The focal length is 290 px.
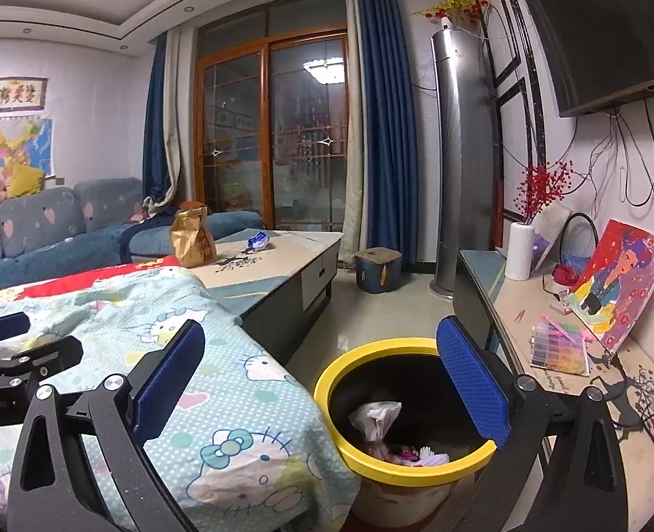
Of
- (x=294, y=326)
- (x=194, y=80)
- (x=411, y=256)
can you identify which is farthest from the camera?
(x=194, y=80)

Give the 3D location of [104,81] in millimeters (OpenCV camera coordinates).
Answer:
(-2663, -2152, 2083)

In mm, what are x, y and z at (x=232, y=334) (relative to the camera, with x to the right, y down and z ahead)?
(-132, 98, 380)

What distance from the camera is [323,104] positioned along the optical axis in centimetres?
226.5

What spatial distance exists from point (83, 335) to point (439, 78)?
2074 millimetres

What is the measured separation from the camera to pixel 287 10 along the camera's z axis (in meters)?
1.95

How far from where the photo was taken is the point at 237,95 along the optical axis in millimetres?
2355

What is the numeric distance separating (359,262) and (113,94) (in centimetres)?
349.5

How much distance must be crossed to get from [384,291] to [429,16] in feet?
7.30

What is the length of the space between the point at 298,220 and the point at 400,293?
49.16 inches

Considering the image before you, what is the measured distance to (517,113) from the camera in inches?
46.33

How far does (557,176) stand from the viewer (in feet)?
2.20

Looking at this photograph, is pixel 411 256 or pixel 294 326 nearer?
pixel 294 326

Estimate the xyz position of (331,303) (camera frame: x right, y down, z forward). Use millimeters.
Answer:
(28, 233, 1780)

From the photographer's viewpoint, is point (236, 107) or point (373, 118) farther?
point (236, 107)

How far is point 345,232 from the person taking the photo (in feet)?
7.15

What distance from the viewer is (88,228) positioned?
6.742 feet

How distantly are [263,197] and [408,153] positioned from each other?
1.37 m

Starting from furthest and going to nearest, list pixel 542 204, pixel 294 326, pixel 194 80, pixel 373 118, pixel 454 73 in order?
pixel 194 80 → pixel 373 118 → pixel 454 73 → pixel 294 326 → pixel 542 204

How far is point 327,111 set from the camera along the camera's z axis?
2.28 metres

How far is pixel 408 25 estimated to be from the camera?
1.62 metres

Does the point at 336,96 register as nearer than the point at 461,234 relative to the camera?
No

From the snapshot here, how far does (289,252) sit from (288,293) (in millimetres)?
320
